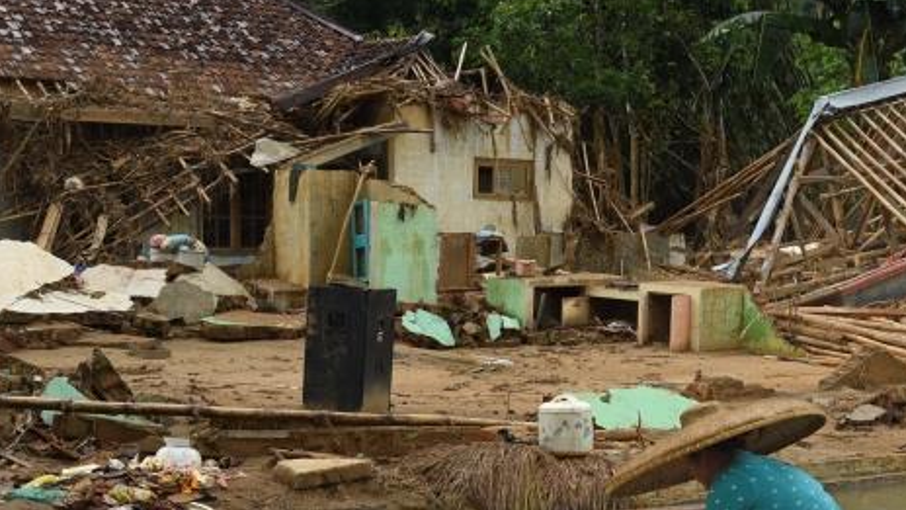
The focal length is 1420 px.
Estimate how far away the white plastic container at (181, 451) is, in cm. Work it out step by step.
Edge pixels: (154, 456), (202, 456)
Physical size ≈ 28.0 cm
Apparent size = 202 − 154 = 48 px
Distance = focal length × physical size ÷ apparent size = 1420 × 28.0 ÷ 48 = 828.3 cm
